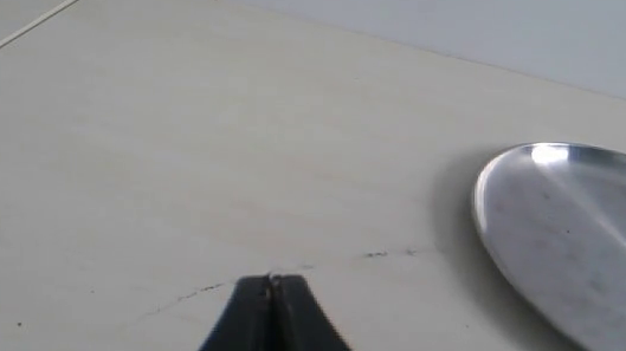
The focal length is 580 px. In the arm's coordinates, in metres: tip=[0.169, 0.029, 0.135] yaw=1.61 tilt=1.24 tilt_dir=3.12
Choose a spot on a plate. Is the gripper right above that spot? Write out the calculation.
Plate: pixel (574, 249)
Spot straight below the gripper: below the image
Error right in the image ≈ 0.251 m
Error up in the image ≈ 0.206 m
Image right, in the arm's axes = (cos(yaw), sin(yaw)) = (cos(1.61), sin(1.61)) = (-0.039, 0.999)
Image up, in the arm's axes = (-sin(yaw), cos(yaw)) = (-0.999, -0.039)
Move = error right × image right + error up × image up = 0.251 × (-0.039, 0.999) + 0.206 × (-0.999, -0.039) = (-0.216, 0.243) m
Goal = tip + move = (0.169, 0.029) + (-0.216, 0.243) = (-0.047, 0.272) m
Distance to move = √((-0.216)² + 0.243²) = 0.325 m
Lined up (within 0.02 m)? 0.325 ≥ 0.02, so no
